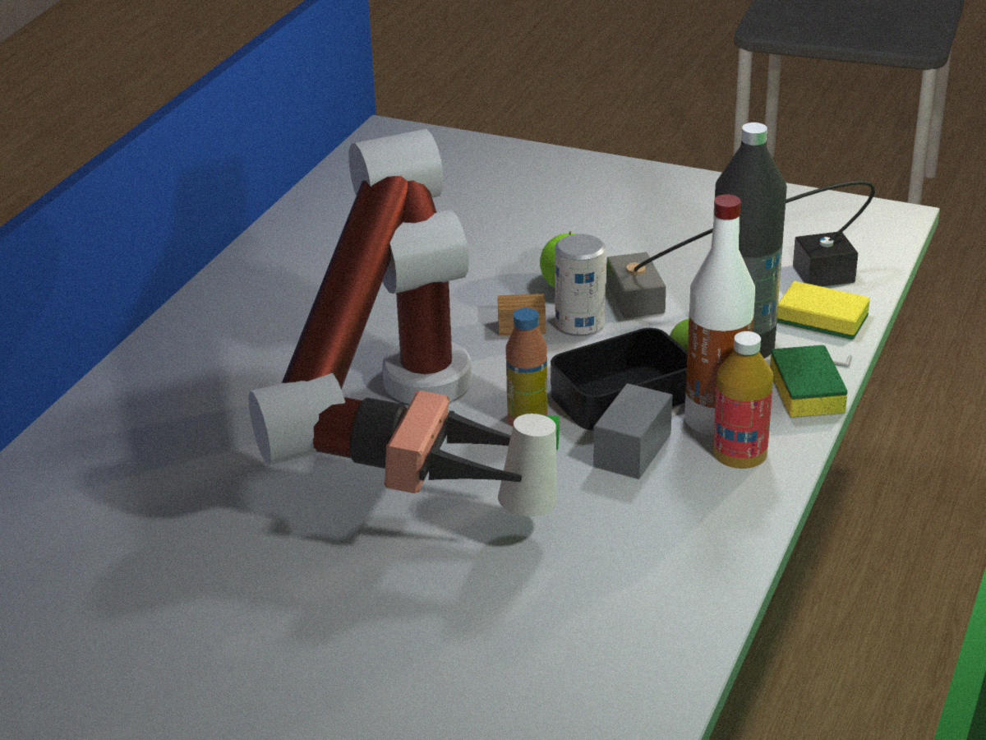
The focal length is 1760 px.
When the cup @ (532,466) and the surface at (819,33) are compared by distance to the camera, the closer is the cup @ (532,466).
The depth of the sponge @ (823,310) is 8 feet.
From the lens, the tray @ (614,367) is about 7 feet away.
